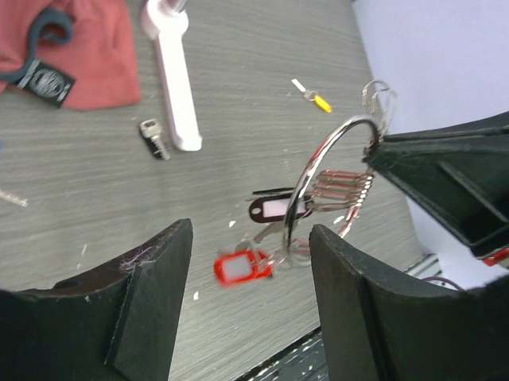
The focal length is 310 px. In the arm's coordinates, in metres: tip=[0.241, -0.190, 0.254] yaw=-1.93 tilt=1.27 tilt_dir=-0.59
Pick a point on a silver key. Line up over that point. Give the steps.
Silver key: at (151, 128)
Spot straight below the gripper: (117, 261)
Error right in the image ≈ 0.015 m
Error up in the image ≈ 0.162 m
Image right, in the arm's axes = (cos(yaw), sin(yaw)) = (cos(-1.93), sin(-1.93)) = (-0.352, -0.936)
Image up, in the arm's axes = (-sin(yaw), cos(yaw)) = (0.936, -0.352)
Move = error right × image right + error up × image up = 0.015 × (-0.352, -0.936) + 0.162 × (0.936, -0.352) = (0.146, -0.071) m
New position = tip + move = (0.241, -0.190) + (0.146, -0.071) = (0.387, -0.261) m
Length of the move = √(0.146² + (-0.071)²) = 0.162 m
Lined up before the move (within 0.02 m)? 0.162 ≥ 0.02, so no
